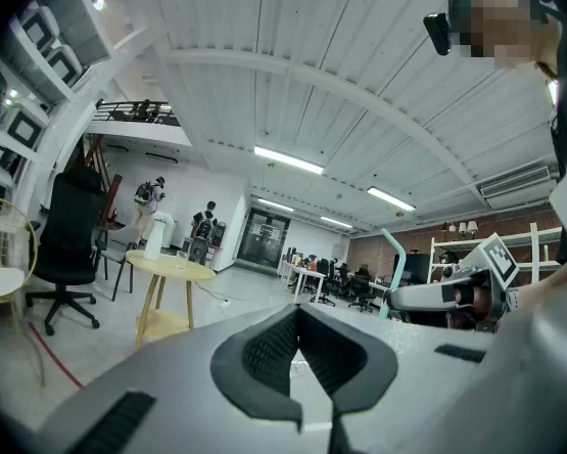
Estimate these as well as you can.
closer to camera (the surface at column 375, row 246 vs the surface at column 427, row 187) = the surface at column 427, row 187
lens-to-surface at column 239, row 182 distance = 4.42m
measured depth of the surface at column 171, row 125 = 3.07m
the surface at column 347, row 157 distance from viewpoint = 2.55m
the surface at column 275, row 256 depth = 5.21m
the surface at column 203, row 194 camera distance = 4.15m
